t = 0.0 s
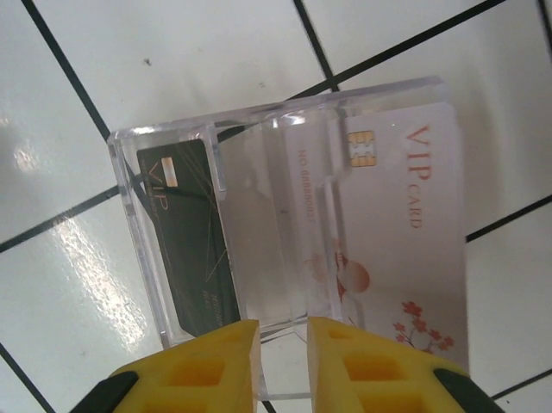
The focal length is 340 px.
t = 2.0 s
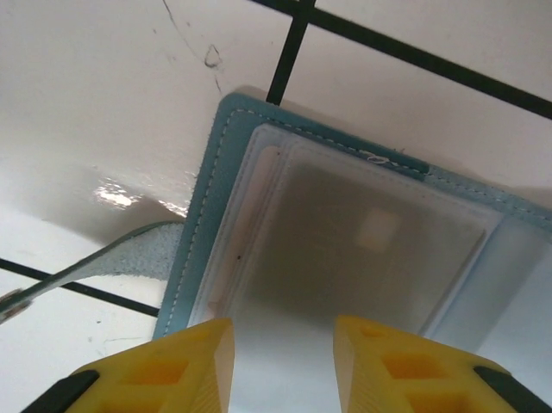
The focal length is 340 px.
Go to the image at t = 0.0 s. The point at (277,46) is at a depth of 14.6 cm.
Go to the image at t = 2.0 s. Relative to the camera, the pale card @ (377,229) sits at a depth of 9.4 cm.
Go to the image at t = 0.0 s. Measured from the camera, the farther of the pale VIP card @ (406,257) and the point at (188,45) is the point at (188,45).
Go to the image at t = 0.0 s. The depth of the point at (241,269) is 16.4 cm.
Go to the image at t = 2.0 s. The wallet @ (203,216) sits 10.0 cm from the camera.
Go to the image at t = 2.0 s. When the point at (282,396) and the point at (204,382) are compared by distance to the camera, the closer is the point at (204,382).
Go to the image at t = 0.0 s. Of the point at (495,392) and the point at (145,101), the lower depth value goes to the point at (145,101).
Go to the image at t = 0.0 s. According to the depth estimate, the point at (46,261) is 15.9 cm from the camera.
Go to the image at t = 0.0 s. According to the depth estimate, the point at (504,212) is 17.1 cm from the camera.
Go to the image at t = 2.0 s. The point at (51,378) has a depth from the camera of 12.7 cm.
